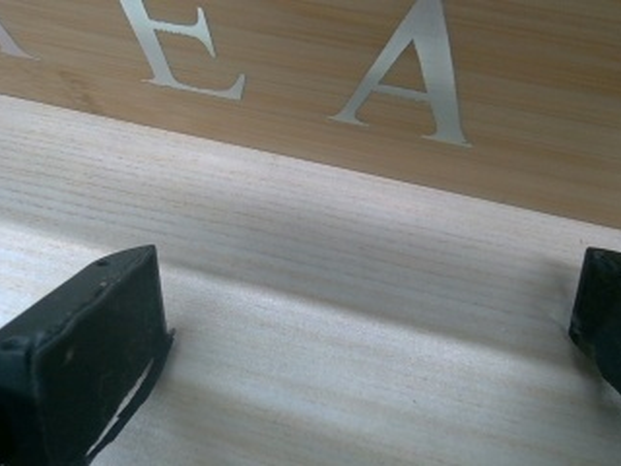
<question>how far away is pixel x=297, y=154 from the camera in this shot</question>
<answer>Along the camera's viewing axis, pixel x=297, y=154 is 11.6 centimeters out.</answer>
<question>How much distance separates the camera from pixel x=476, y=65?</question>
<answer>Pixel x=476, y=65 has a depth from the camera of 7.5 centimeters.</answer>
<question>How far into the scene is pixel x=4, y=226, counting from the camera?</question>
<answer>The distance from the camera to pixel x=4, y=226 is 11.3 centimeters.</answer>
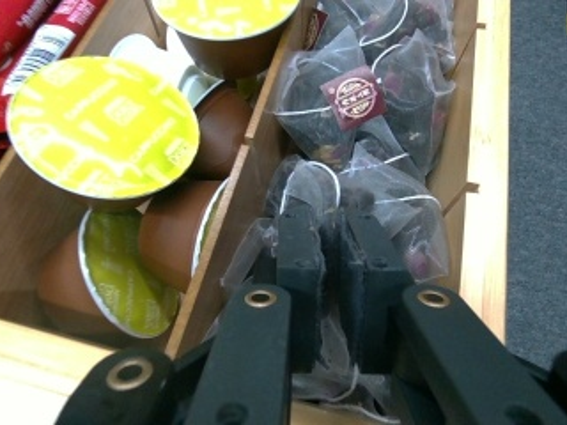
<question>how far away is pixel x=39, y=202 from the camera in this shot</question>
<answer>Along the camera's viewing axis, pixel x=39, y=202 is 13.4 centimeters out.</answer>
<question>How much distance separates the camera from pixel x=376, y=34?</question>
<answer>Pixel x=376, y=34 has a depth from the camera of 16.1 centimeters.</answer>
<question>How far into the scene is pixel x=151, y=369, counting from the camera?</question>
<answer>The distance from the camera to pixel x=151, y=369 is 5.7 centimeters.</answer>
